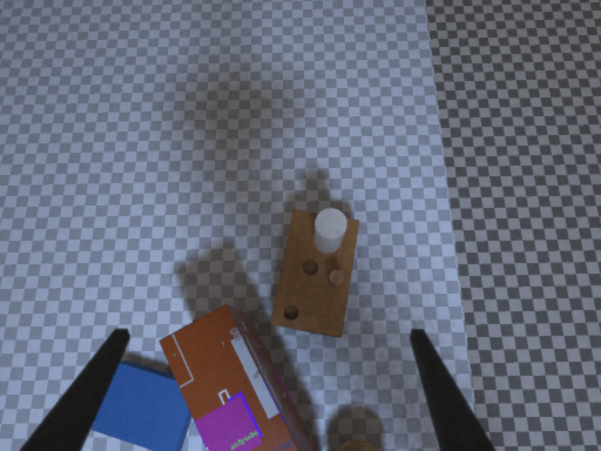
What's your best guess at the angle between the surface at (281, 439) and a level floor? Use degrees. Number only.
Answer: 0
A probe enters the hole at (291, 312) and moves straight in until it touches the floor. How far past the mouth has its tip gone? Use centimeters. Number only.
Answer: 1.4
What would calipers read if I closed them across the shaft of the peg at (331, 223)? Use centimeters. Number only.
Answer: 3.0
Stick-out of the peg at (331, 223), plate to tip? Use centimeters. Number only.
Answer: 6.5
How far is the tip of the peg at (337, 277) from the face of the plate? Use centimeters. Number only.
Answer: 2.8
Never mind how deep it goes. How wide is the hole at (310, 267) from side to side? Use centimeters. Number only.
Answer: 1.7
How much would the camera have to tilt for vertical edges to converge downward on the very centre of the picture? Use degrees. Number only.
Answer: 16
